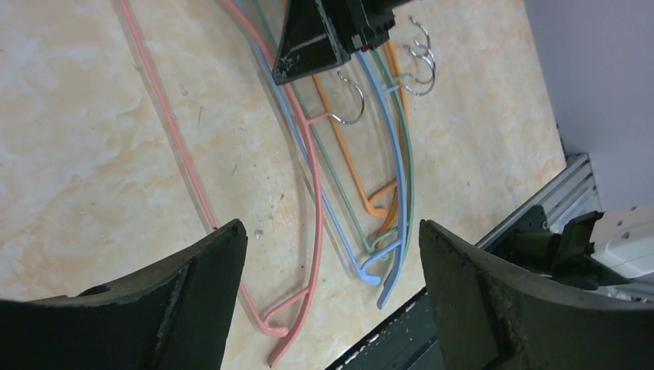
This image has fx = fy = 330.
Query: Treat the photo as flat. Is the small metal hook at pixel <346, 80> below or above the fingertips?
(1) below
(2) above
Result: (2)
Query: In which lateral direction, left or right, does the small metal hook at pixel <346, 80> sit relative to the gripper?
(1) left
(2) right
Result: (2)
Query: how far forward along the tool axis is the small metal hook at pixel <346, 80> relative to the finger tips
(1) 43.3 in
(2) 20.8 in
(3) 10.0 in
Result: (3)
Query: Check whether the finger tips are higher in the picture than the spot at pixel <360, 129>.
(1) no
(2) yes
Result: (1)
